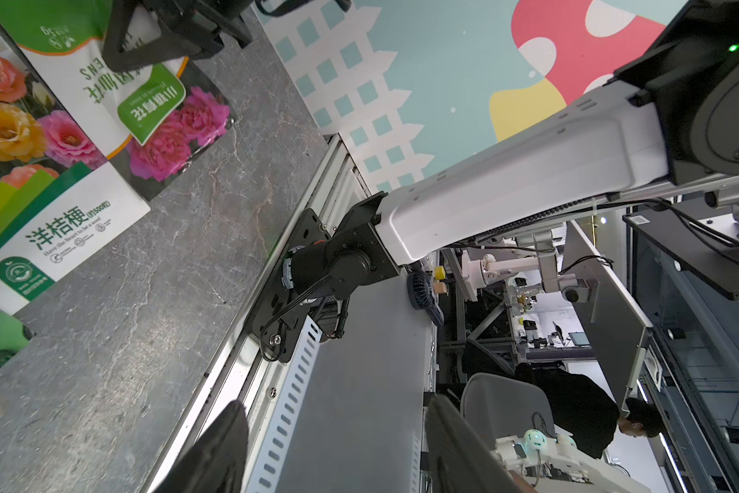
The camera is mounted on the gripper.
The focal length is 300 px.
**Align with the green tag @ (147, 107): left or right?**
Left

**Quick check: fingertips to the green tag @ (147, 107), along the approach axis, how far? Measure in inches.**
About 8.2in

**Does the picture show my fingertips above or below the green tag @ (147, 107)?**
Below

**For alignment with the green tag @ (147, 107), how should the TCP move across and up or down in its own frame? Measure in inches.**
Left: 6.1in, up: 3.0in

